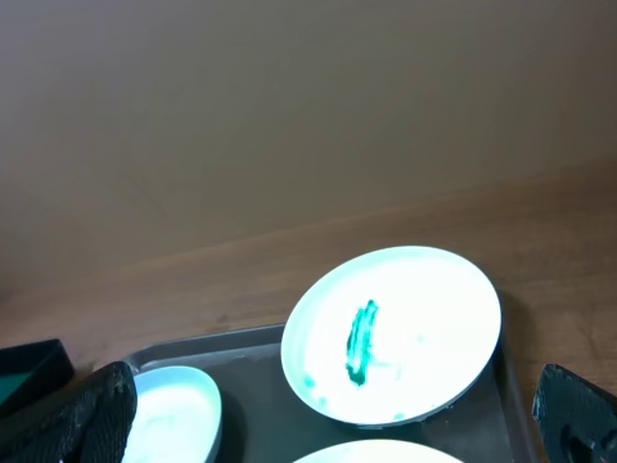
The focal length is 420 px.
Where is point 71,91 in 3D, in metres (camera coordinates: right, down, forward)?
(-0.357, -0.211, 0.649)

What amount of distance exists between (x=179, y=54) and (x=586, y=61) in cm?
52.3

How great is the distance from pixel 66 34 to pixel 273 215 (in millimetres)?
388

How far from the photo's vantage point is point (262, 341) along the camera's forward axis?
0.430 meters

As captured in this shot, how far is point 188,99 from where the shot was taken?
613 mm

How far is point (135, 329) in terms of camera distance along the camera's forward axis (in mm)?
562

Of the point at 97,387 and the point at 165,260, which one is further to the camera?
the point at 165,260

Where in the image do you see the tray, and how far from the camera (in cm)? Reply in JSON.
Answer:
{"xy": [250, 346], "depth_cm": 43.4}

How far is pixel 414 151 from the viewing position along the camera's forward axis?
574 millimetres

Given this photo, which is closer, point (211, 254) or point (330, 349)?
point (330, 349)

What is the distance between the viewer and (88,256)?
81.7 cm

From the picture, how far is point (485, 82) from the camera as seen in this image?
510 mm

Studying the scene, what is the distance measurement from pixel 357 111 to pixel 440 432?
41.8cm

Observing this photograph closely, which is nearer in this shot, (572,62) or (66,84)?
(572,62)

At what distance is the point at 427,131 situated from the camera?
0.557 meters

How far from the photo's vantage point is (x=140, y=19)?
0.571 m

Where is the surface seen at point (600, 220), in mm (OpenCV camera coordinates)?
(305, -11, 413)

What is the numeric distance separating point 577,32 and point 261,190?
0.466 m
